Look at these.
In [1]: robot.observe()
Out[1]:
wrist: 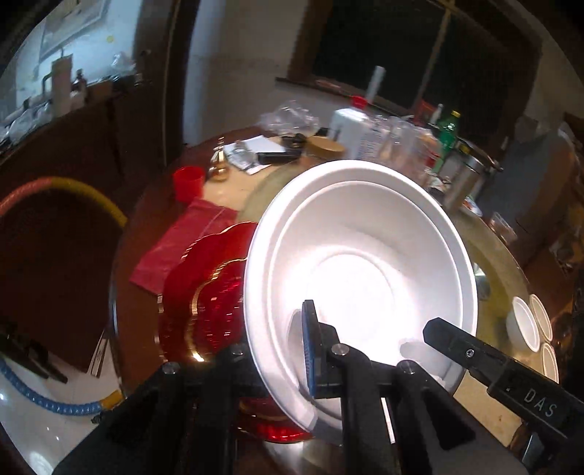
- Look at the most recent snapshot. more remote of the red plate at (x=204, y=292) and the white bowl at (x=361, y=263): The red plate
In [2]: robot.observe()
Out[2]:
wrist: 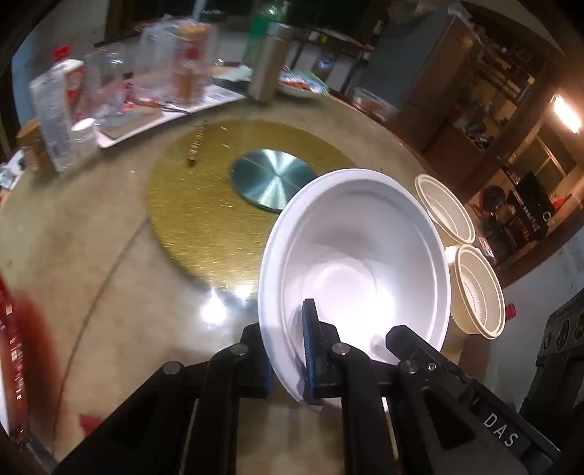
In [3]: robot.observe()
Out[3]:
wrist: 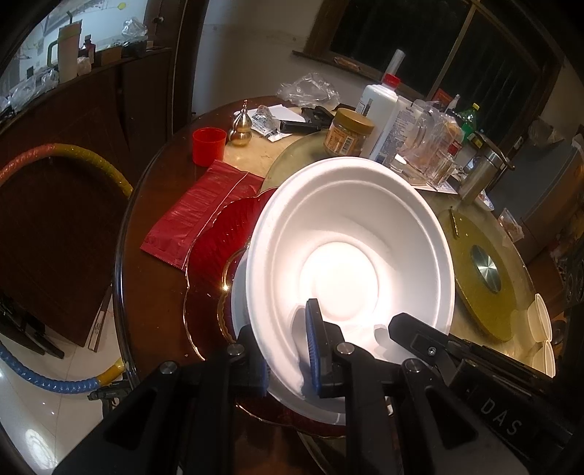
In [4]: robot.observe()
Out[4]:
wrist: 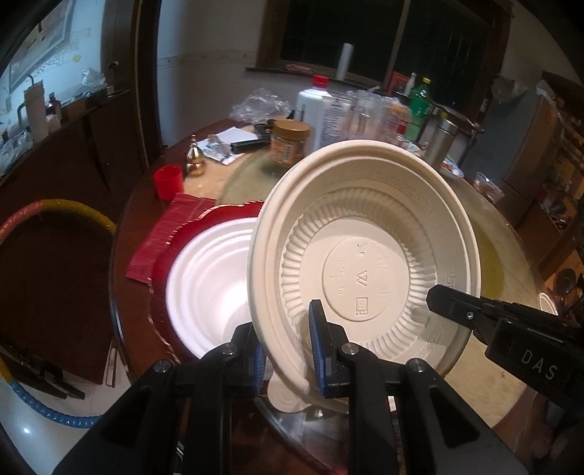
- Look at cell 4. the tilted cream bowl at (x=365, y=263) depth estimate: 14.1 centimetres
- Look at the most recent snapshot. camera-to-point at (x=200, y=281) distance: 17.8 centimetres
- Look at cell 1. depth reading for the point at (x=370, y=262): 15.6 centimetres
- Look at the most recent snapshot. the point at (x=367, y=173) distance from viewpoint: 12.3 centimetres
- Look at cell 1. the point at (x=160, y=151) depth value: 122.4 centimetres
